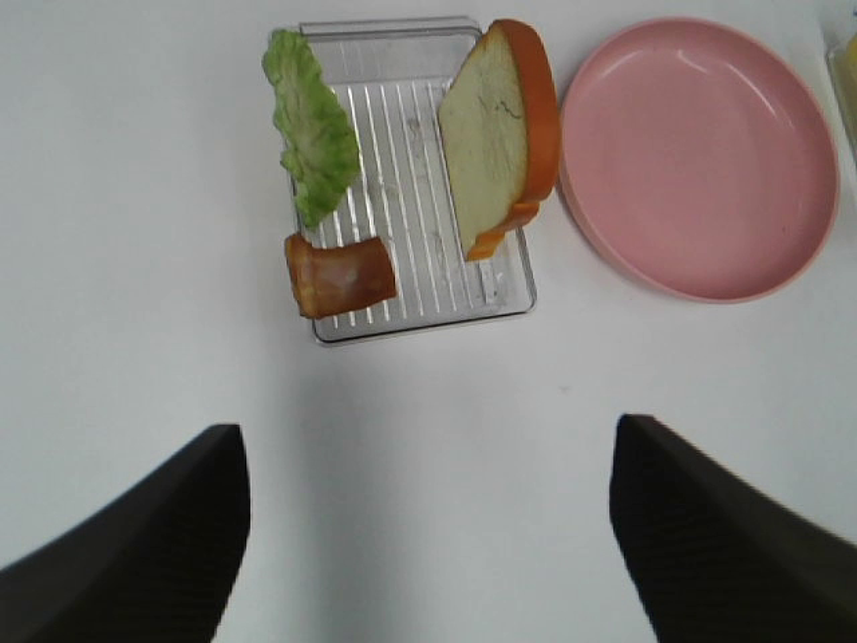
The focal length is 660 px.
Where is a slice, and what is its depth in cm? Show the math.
Location: (498, 114)
Endpoints: (485, 33), (517, 226)
Size in pixels = √((517 - 485)² + (226 - 33)²) = 196 px
Actual size ≈ 10.3 cm
Distance = focal length · actual size / size in pixels = 660 · 10.3 / 196 = 34.7 cm
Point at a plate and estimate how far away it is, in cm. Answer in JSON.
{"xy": [700, 173], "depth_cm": 48.3}
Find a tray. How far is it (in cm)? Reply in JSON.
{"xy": [391, 70], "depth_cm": 44.7}
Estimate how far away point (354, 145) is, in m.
0.43
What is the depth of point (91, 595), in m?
0.07
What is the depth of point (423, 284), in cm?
42.7
